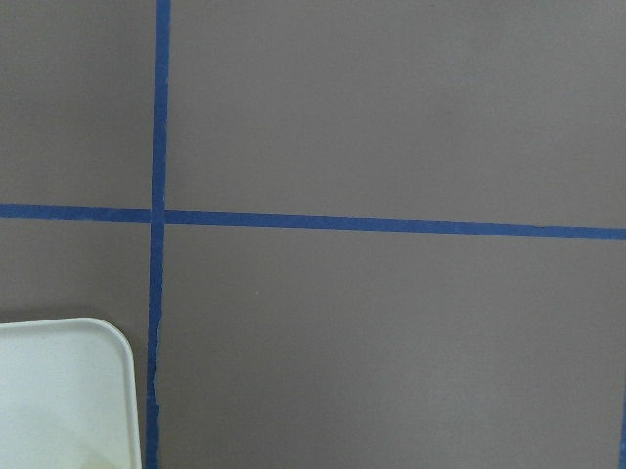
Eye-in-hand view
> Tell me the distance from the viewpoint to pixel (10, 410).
It's 331 millimeters away.
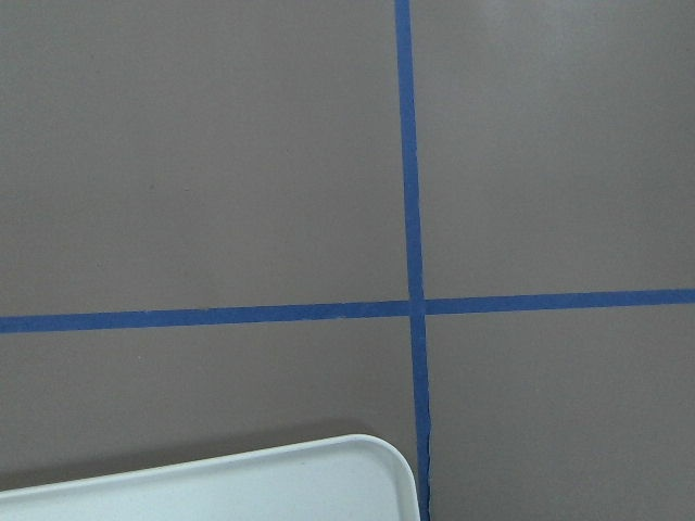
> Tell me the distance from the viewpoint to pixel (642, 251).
It's 341 millimeters away.
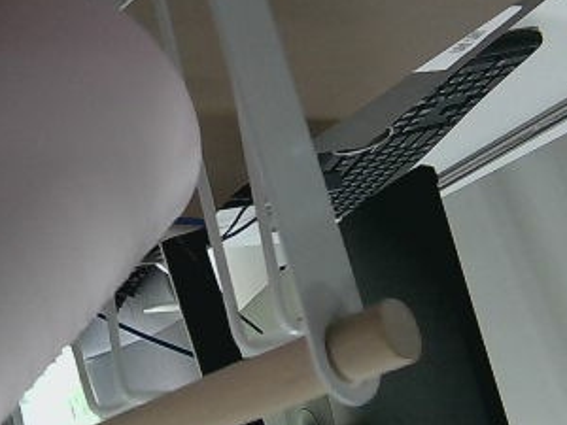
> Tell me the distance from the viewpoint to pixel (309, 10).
It's 407 millimeters away.
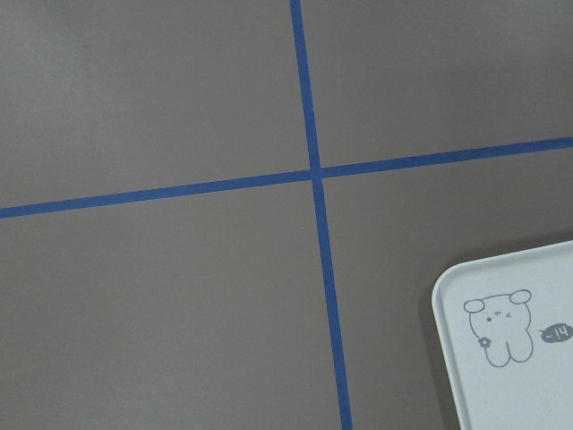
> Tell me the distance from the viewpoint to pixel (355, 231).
It's 388 millimeters away.
